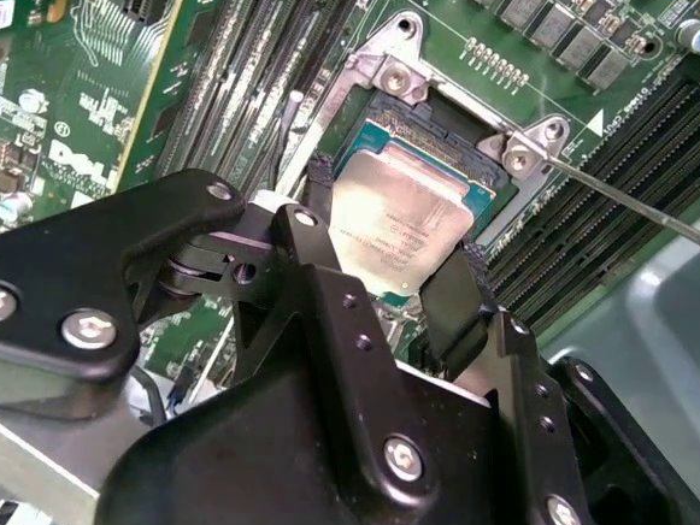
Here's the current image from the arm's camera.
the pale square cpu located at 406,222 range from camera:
14 centimetres.
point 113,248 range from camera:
8 centimetres.
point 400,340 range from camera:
20 centimetres.
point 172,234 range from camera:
9 centimetres.
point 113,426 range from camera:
6 centimetres.
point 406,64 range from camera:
14 centimetres.
